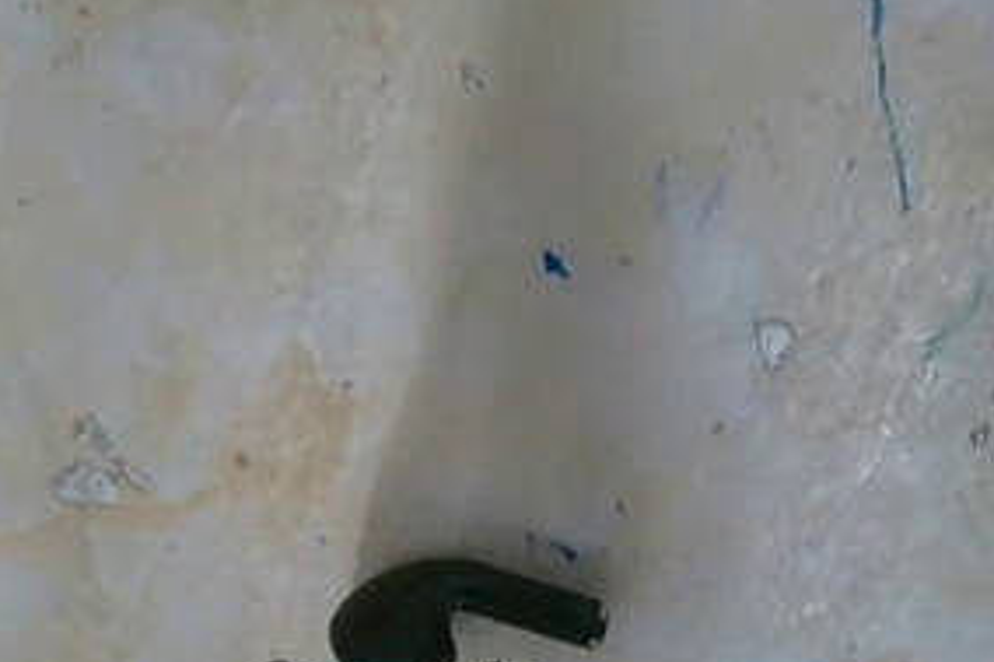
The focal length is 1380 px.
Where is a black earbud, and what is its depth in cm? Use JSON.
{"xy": [386, 632], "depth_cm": 17.0}
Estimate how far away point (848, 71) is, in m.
0.142
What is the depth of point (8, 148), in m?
0.156
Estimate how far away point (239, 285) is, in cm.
15.9
